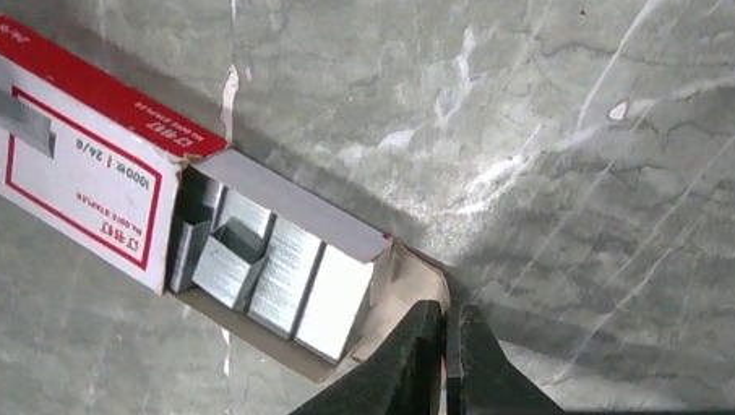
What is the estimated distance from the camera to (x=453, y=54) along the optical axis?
0.444 ft

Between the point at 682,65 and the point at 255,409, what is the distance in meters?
0.140

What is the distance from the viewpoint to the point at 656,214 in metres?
0.126

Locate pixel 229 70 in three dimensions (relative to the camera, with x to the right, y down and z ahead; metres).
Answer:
(-0.029, -0.030, 0.162)

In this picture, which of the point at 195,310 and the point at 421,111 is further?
the point at 195,310

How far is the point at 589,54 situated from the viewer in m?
0.123

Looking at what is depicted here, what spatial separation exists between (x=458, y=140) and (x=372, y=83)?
0.021 meters

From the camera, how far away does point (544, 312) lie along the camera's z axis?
144mm

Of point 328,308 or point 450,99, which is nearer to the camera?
point 450,99

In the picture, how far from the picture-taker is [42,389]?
0.237m

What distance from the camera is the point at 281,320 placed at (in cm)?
16.8

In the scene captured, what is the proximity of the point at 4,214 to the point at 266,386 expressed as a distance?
0.091 metres

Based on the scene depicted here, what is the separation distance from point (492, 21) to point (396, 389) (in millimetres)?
72

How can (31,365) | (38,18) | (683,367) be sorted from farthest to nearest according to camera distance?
(31,365) > (38,18) > (683,367)

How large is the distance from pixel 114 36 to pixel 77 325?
8.9cm

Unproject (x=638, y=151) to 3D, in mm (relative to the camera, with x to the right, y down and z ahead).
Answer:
(50, -10, 124)

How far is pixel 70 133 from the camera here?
0.546 ft

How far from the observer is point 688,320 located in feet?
0.424

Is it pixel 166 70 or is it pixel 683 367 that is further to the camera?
pixel 166 70

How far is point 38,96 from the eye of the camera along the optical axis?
16.7 cm

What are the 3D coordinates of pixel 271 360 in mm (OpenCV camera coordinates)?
(-24, 40, 185)

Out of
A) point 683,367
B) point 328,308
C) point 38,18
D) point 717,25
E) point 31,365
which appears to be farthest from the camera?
point 31,365

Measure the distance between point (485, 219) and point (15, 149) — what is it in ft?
0.365
